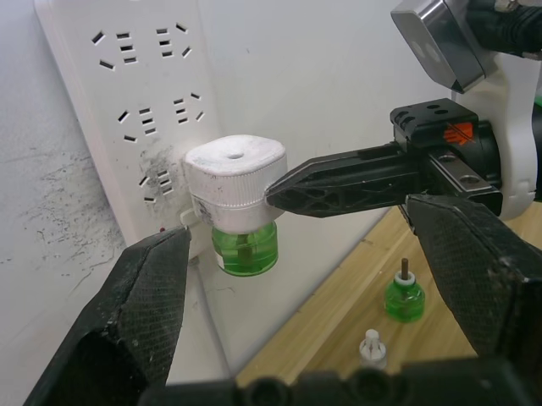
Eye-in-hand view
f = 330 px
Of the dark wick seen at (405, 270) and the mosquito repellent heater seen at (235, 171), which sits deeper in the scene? dark wick
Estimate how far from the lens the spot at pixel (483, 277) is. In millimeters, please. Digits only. 67
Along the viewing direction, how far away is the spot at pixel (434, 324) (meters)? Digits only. 0.360
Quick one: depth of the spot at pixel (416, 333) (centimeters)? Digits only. 35.6
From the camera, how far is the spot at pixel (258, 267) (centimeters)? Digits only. 20.4
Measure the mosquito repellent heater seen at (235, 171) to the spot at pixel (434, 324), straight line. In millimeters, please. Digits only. 311
